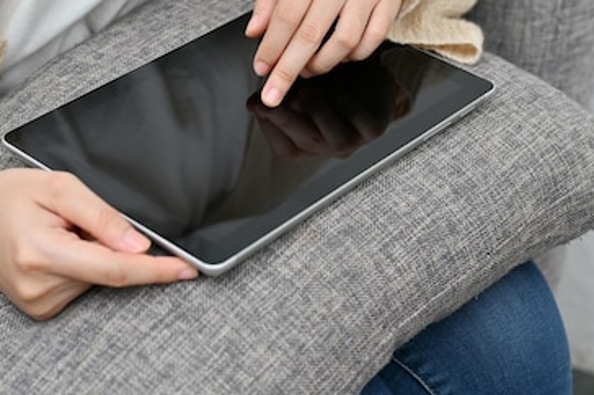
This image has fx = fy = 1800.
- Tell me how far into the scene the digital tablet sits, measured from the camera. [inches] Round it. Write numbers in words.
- forty-three inches
